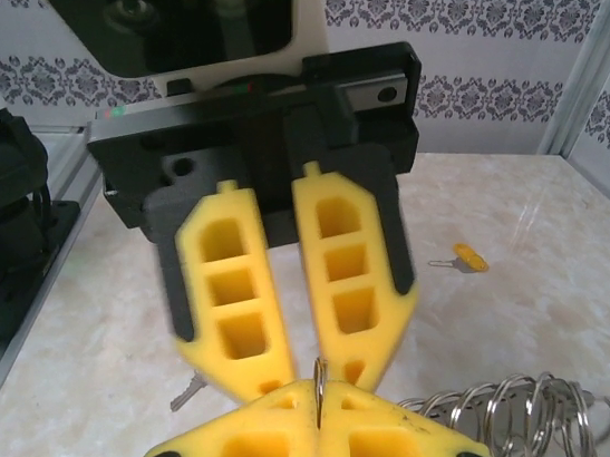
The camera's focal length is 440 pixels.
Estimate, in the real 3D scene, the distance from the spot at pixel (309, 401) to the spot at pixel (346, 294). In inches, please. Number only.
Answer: 1.2
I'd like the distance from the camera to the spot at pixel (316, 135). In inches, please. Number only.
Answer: 4.6
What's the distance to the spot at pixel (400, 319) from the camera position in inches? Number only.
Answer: 4.1
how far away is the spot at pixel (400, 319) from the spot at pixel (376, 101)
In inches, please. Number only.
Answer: 2.8
